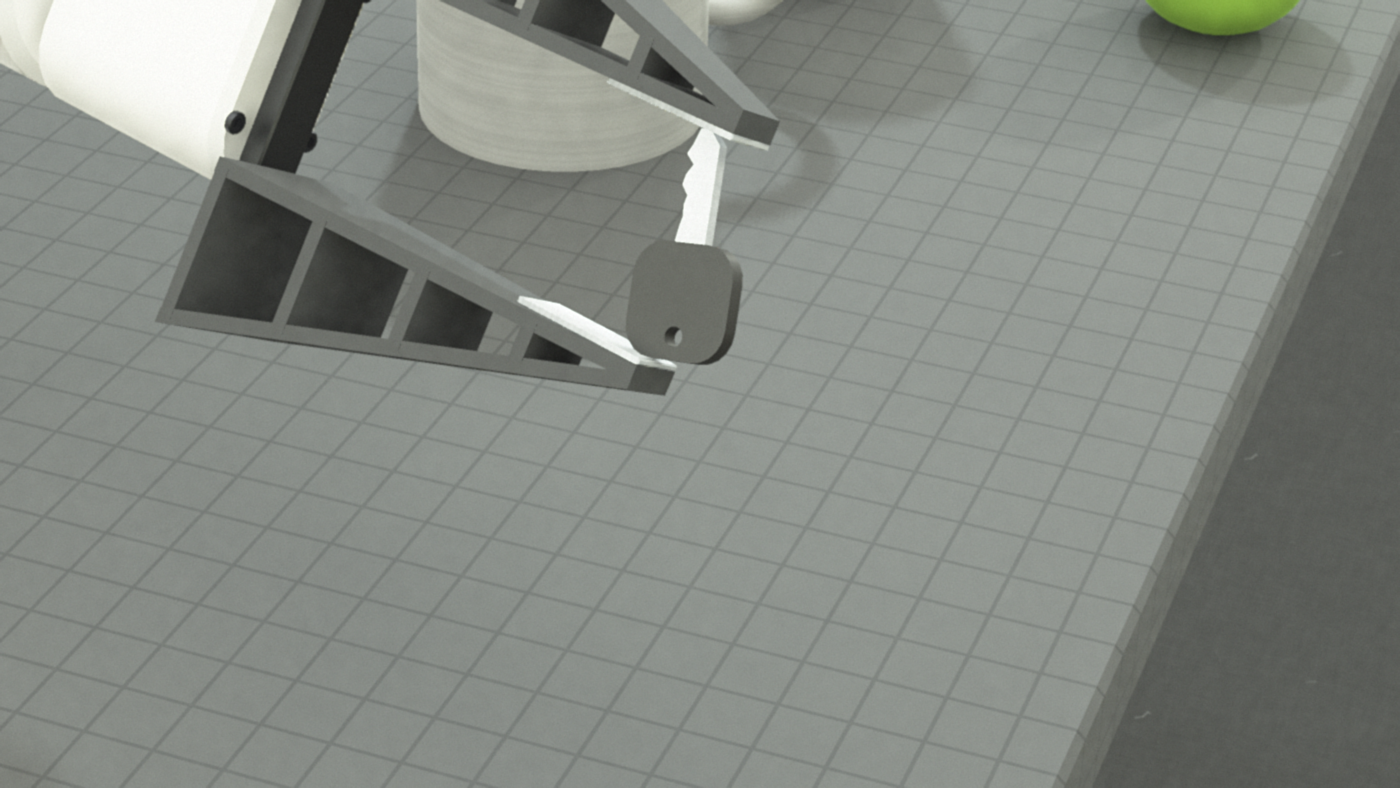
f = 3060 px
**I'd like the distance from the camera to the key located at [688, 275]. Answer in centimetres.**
57.7

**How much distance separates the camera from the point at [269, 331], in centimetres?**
61.2

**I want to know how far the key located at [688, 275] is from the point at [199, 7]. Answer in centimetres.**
12.8

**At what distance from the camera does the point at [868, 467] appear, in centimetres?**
74.8

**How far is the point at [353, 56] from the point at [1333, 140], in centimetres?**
29.6

